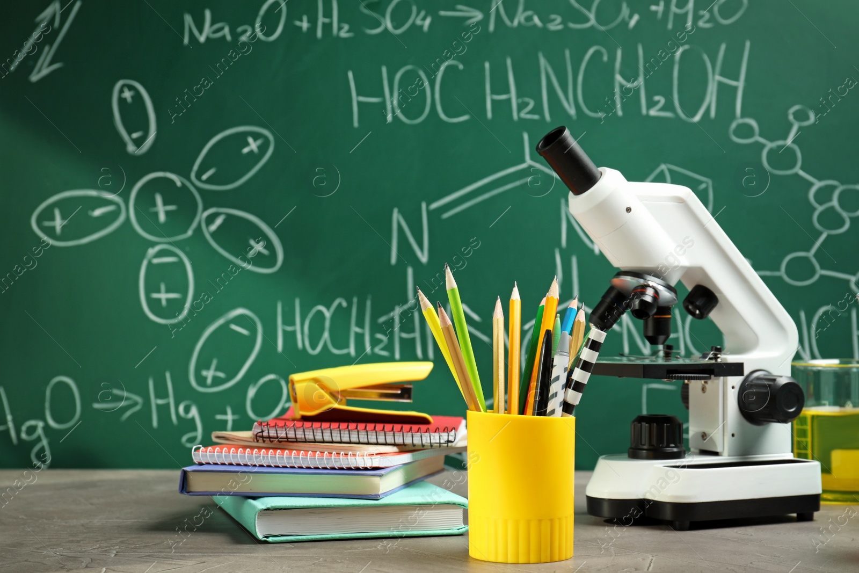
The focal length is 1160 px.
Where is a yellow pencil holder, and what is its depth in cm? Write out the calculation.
Pixel: (519, 487)
Endpoints: (519, 416), (522, 561)
Apparent span = sqrt((522 - 519)**2 + (561 - 416)**2) = 145 px
Physical span ~ 10.0 cm
Distance from the camera = focal length * physical span / apparent span = 1160 * 10.0 / 145 = 80.0 cm
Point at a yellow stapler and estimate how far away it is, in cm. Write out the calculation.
Pixel: (356, 386)
Endpoints: (291, 396), (429, 374)
Apparent span = sqrt((429 - 291)**2 + (396 - 374)**2) = 140 px
Physical span ~ 11.7 cm
Distance from the camera = focal length * physical span / apparent span = 1160 * 11.7 / 140 = 96.9 cm
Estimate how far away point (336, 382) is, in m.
0.962
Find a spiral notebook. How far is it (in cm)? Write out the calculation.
Pixel: (310, 458)
Endpoints: (191, 455), (465, 450)
Apparent span = sqrt((465 - 191)**2 + (455 - 450)**2) = 274 px
Physical span ~ 21.2 cm
Distance from the camera = focal length * physical span / apparent span = 1160 * 21.2 / 274 = 89.8 cm
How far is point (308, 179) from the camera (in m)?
1.255
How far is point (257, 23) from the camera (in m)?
1.260
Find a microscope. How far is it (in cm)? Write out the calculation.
Pixel: (712, 381)
Endpoints: (565, 130), (743, 515)
Apparent span = sqrt((743 - 565)**2 + (515 - 130)**2) = 424 px
Physical span ~ 35.2 cm
Distance from the camera = focal length * physical span / apparent span = 1160 * 35.2 / 424 = 96.3 cm
